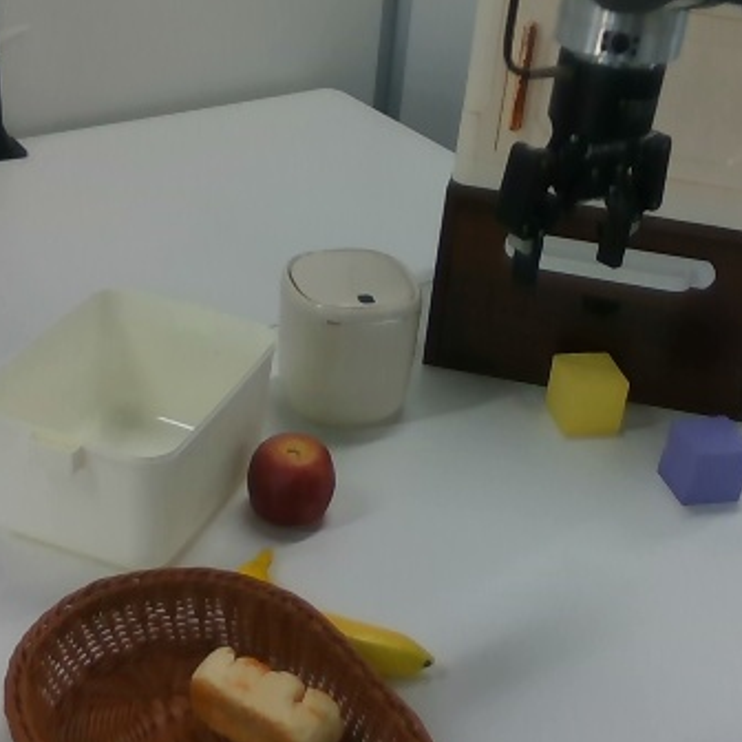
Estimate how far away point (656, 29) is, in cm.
88.2
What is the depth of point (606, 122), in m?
0.917
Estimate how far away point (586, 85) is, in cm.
91.0
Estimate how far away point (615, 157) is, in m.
0.963
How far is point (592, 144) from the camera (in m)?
0.945
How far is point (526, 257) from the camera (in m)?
0.967
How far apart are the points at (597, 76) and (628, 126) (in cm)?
4.2
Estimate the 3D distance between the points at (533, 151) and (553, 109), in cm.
4.1
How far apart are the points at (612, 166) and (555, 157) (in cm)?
5.1
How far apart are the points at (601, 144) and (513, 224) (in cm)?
8.6
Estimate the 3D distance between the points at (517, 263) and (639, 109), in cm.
13.7
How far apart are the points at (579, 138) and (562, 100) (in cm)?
2.9
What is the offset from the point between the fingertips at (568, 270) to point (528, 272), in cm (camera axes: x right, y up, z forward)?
-3.4, -0.6, -3.7
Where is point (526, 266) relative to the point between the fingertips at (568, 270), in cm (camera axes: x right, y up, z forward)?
-3.6, -0.1, -4.1
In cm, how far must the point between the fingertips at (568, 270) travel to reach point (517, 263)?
5.6
